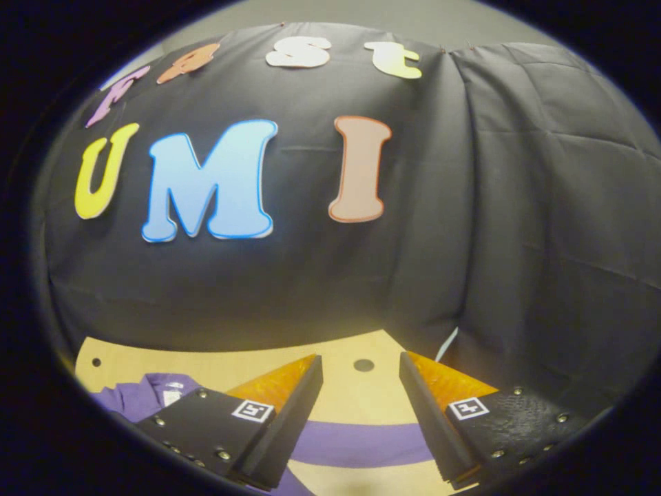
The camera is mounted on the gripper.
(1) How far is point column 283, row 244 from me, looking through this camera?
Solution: 517 mm.
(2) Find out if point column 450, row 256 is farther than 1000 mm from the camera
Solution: No.
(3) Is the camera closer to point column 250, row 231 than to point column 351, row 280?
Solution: Yes.
